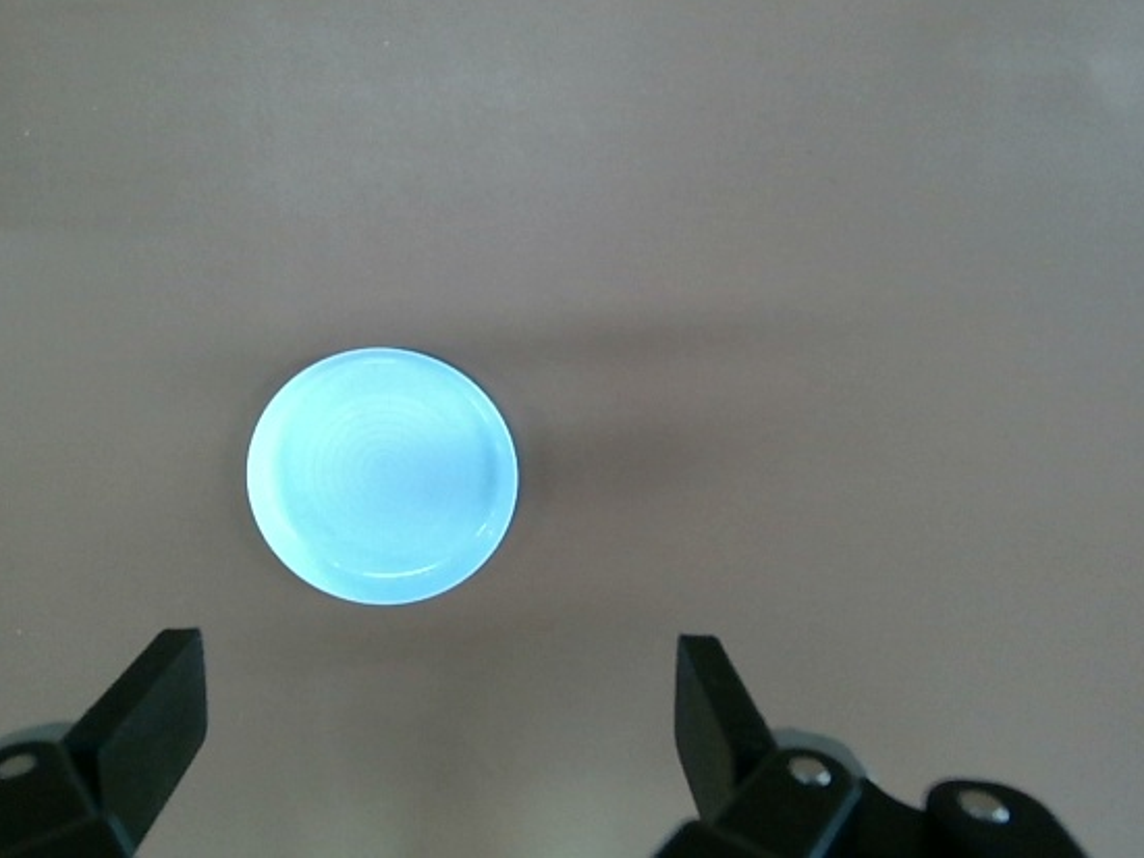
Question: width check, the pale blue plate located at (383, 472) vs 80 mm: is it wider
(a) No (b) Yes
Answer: b

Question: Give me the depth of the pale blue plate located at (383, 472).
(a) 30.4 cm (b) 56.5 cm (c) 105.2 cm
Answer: b

